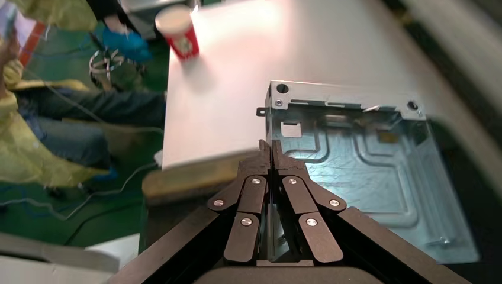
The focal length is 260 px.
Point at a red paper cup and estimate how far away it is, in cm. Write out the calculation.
Position in the image: (173, 19)
Edge pixels: (163, 36), (193, 29)
Apparent size = sqrt((193 - 163)**2 + (36 - 29)**2) = 31 px
Physical size ~ 7.4 cm
Depth = focal length * physical size / apparent size = 260 * 7.4 / 31 = 62.1 cm
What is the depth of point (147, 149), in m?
1.67
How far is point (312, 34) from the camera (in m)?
0.64
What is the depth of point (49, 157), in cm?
110.2
